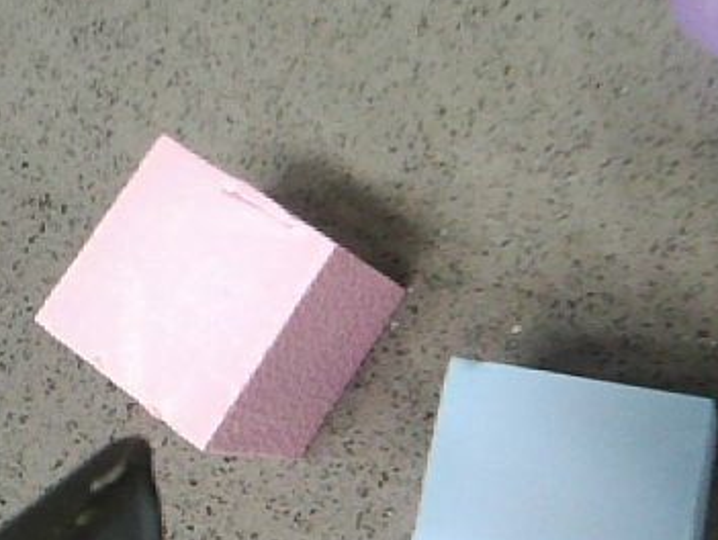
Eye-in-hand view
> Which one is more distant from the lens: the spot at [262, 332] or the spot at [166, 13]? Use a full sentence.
From the camera's viewpoint, the farther of the spot at [262, 332] and the spot at [166, 13] is the spot at [166, 13].
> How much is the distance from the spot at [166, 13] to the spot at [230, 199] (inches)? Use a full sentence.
The real-world distance between the spot at [166, 13] and the spot at [230, 199] is approximately 5.0 inches.
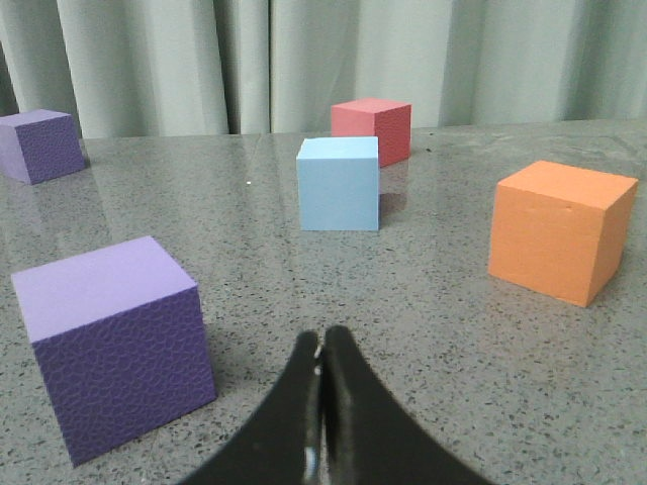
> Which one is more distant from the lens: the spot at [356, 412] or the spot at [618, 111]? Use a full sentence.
From the camera's viewpoint, the farther of the spot at [356, 412] and the spot at [618, 111] is the spot at [618, 111].
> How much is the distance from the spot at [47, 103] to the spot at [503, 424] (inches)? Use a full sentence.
The real-world distance between the spot at [47, 103] and the spot at [503, 424] is approximately 27.5 inches.
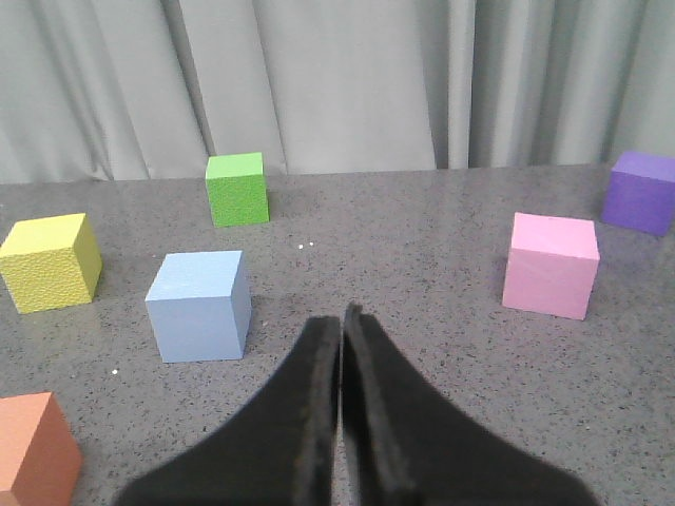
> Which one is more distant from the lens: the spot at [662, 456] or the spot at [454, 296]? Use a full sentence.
From the camera's viewpoint, the farther of the spot at [662, 456] and the spot at [454, 296] is the spot at [454, 296].
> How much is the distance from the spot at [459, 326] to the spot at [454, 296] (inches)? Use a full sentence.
The real-world distance between the spot at [459, 326] and the spot at [454, 296] is approximately 1.5 inches.
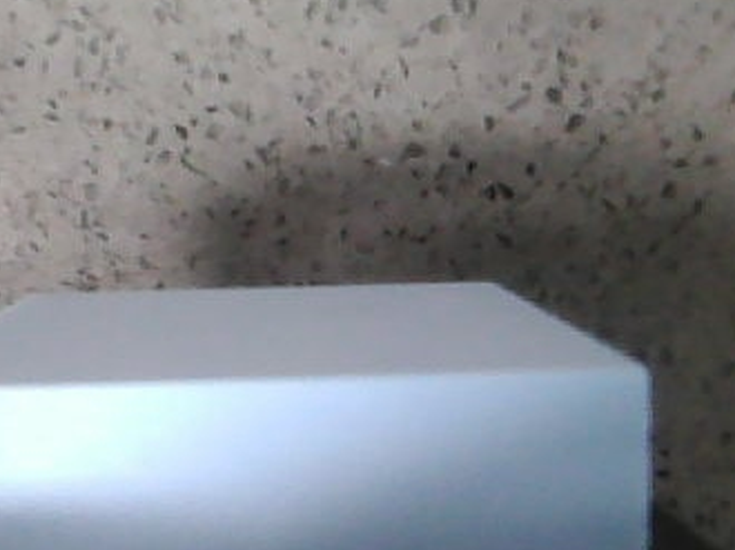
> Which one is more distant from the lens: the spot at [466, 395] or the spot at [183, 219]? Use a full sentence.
From the camera's viewpoint, the farther of the spot at [466, 395] and the spot at [183, 219] is the spot at [183, 219].
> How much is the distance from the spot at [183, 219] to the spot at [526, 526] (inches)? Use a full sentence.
The real-world distance between the spot at [183, 219] and the spot at [526, 526] is approximately 4.0 inches.
